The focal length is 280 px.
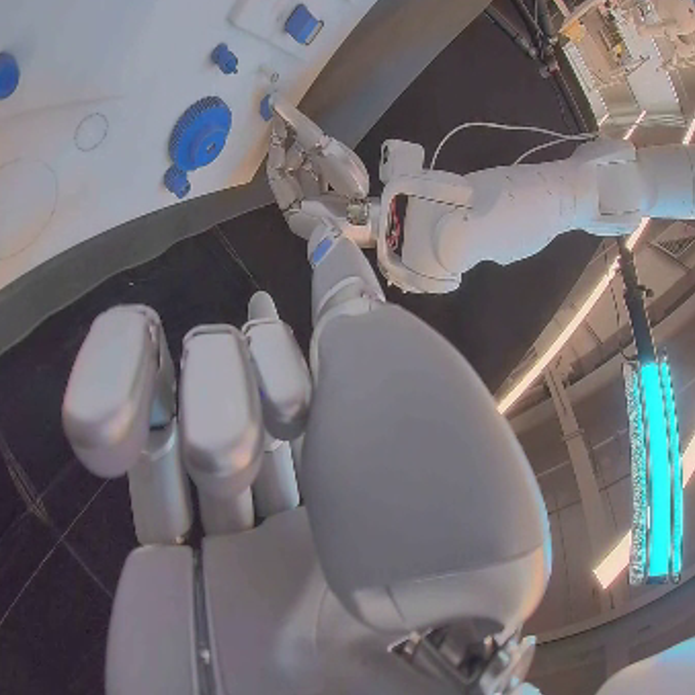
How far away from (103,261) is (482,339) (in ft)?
4.22

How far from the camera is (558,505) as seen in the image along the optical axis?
215.8cm

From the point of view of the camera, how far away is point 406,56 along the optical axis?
1.328 ft

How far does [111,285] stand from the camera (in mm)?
617

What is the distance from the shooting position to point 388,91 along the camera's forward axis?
0.51m

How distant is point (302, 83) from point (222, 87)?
4.97 inches

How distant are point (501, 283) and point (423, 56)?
86.8cm

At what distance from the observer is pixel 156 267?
72.3 centimetres

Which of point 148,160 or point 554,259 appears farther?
point 554,259

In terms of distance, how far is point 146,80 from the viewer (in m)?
0.12

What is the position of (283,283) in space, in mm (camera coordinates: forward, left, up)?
(987, 233, 186)

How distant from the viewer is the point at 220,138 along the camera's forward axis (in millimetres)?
205

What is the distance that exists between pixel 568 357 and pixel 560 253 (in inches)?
77.90

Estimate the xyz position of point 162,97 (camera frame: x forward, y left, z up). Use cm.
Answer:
(13.8, 13.1, 14.1)

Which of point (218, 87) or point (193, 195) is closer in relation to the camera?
point (218, 87)

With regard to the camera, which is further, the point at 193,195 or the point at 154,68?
the point at 193,195

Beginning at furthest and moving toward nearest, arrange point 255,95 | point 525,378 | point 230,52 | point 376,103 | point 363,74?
point 525,378 → point 376,103 → point 363,74 → point 255,95 → point 230,52

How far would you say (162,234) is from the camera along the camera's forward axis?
0.914 ft

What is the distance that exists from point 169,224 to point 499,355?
4.323 feet

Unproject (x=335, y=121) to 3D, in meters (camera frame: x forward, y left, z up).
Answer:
(0.448, 0.022, 0.335)

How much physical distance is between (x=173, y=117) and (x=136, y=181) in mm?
55

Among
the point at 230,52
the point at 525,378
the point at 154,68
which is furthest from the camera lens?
the point at 525,378

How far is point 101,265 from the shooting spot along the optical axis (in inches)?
8.15
